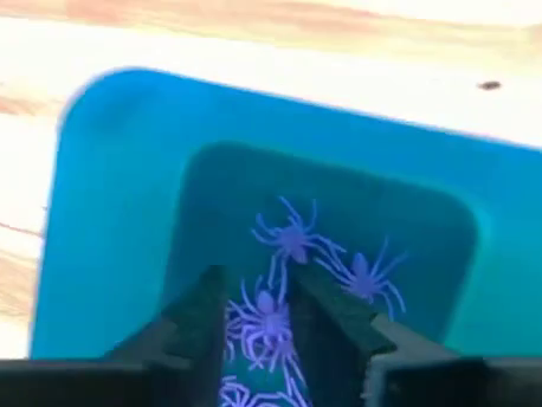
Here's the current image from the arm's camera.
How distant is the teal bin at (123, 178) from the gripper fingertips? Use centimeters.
7.7 cm
